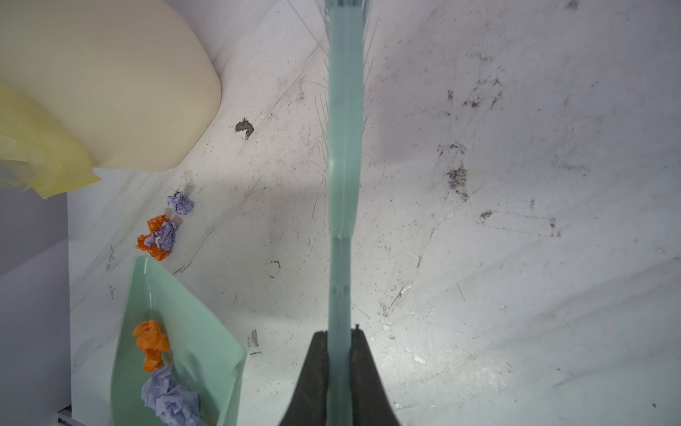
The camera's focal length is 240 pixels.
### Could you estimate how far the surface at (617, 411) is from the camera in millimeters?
Around 160 millimeters

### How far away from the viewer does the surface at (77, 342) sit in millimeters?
Around 484 millimeters

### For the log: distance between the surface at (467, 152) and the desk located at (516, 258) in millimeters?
Around 87 millimeters

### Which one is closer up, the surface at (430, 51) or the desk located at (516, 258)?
The desk located at (516, 258)

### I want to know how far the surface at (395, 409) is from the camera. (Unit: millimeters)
Around 219 millimeters

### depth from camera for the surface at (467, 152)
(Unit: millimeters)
Around 202 millimeters

